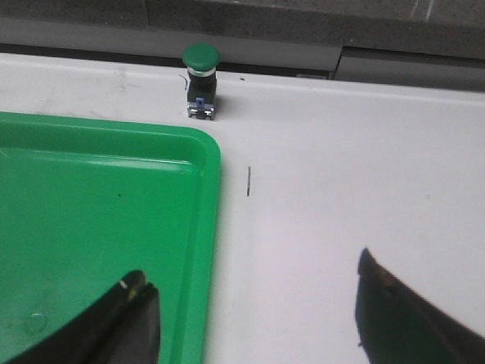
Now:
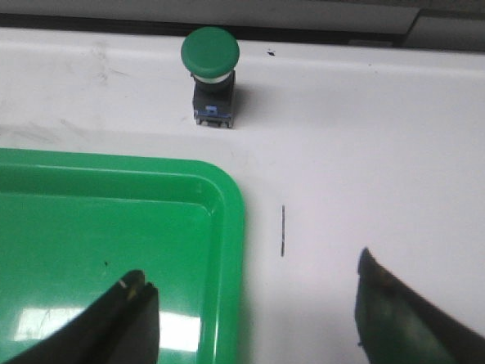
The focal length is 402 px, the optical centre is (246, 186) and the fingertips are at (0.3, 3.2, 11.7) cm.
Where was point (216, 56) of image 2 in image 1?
[204, 55]
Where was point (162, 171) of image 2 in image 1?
[163, 132]
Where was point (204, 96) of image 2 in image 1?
[195, 89]
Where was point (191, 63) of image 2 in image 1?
[187, 59]
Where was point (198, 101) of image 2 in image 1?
[191, 93]
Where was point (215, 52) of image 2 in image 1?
[203, 53]
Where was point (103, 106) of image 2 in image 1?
[121, 104]
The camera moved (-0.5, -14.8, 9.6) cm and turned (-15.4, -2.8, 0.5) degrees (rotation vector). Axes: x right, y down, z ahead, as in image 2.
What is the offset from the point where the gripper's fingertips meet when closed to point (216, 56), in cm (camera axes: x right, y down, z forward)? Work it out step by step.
Same point in image 1: (204, 55)
Lens distortion: small
Corrected for the turn = (204, 55) rotated by (15.4, 2.8, -0.5) degrees = (218, -78)
Shift in y = -78 − 56 = -134 px
Pixels from centre = -78 − 186 = -264 px
Depth = (focal length × move down − pixels from centre × move ahead) / shift = (402 × (-14.8) − (-264) × 9.6) / (-134) = (-5949.6 − (-2534.4)) / (-134) = -3415.2 / (-134) = 25.5 cm
Right of the camera = (x − centre x) × depth / focal length = (216 − 246) × 25.5 / 402 = -1.9 cm
Down from the camera = (y − centre y) × depth / focal length = (56 − 186) × 25.5 / 402 = -8.2 cm
Offset = (right, down, depth) − fingertips = (-1.9, -8.2, 25.5) − (0.3, 3.2, 11.7) = (-2.2, -11.4, 13.8) cm
Between the fingers? no
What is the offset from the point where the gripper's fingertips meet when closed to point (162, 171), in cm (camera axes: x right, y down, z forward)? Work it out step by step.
Same point in image 1: (163, 132)
Lens distortion: small
Corrected for the turn = (163, 132) rotated by (15.4, 2.8, -0.5) degrees = (177, 17)
Shift in y = 17 − 171 = -154 px
Pixels from centre = 17 − 186 = -169 px
Depth = (focal length × move down − pixels from centre × move ahead) / shift = (402 × (-14.8) − (-169) × 9.6) / (-154) = (-5949.6 − (-1622.4)) / (-154) = -4327.2 / (-154) = 28.1 cm
Right of the camera = (x − centre x) × depth / focal length = (162 − 246) × 28.1 / 402 = -5.9 cm
Down from the camera = (y − centre y) × depth / focal length = (171 − 186) × 28.1 / 402 = -1.0 cm
Offset = (right, down, depth) − fingertips = (-5.9, -1.0, 28.1) − (0.3, 3.2, 11.7) = (-6.2, -4.2, 16.4) cm
Between the fingers? no
